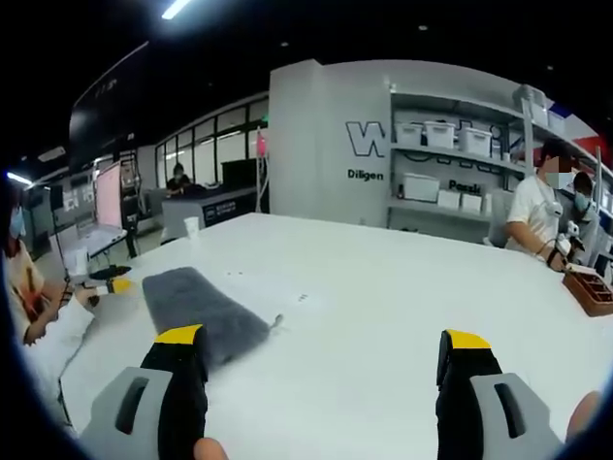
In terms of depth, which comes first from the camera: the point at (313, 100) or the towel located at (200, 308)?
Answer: Of the point at (313, 100) and the towel located at (200, 308), the camera is closer to the towel located at (200, 308).
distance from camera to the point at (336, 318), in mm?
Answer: The estimated depth of the point at (336, 318) from the camera is 372 mm.
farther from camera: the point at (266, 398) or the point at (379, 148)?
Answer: Of the point at (266, 398) and the point at (379, 148), the one with the larger depth is the point at (379, 148).
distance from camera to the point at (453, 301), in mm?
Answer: In this image, the depth of the point at (453, 301) is roughly 375 mm.
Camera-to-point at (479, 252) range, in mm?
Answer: From where the picture was taken, the point at (479, 252) is about 616 mm away.
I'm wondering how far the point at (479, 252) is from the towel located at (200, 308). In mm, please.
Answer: The real-world distance between the towel located at (200, 308) and the point at (479, 252) is approximately 961 mm.
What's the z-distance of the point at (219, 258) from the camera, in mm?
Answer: The distance between the lens and the point at (219, 258) is 645 mm.
